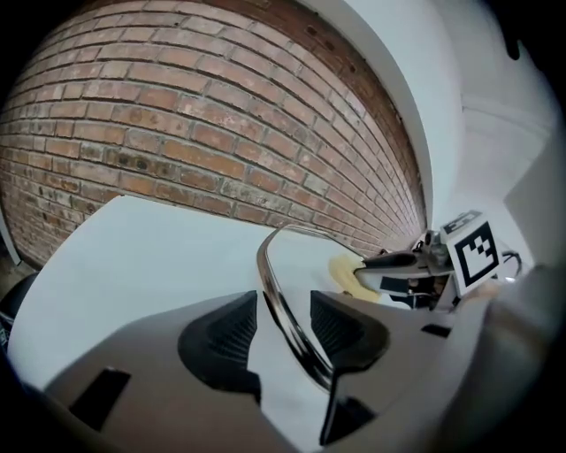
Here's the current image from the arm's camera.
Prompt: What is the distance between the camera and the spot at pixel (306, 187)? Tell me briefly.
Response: The depth of the spot at pixel (306, 187) is 18.6in.

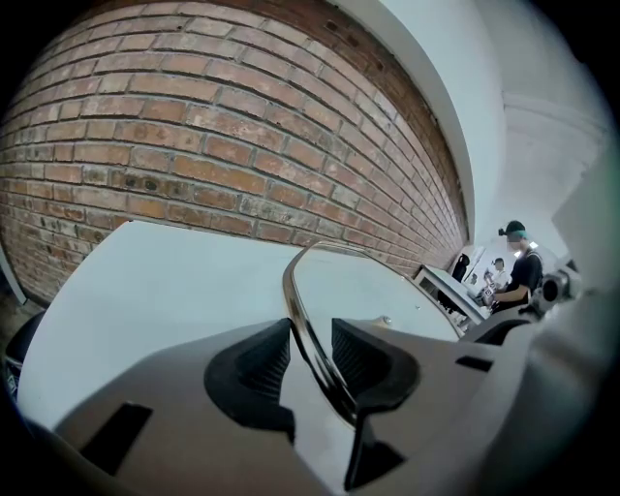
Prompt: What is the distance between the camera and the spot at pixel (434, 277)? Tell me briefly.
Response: The depth of the spot at pixel (434, 277) is 41.2in.

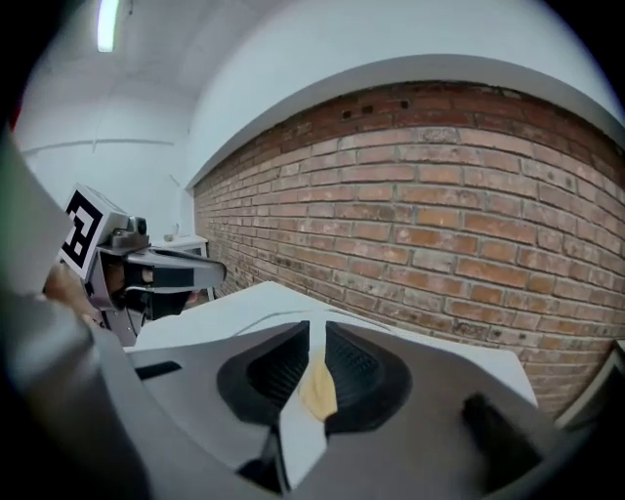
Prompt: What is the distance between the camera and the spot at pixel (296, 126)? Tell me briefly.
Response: The depth of the spot at pixel (296, 126) is 21.3in.

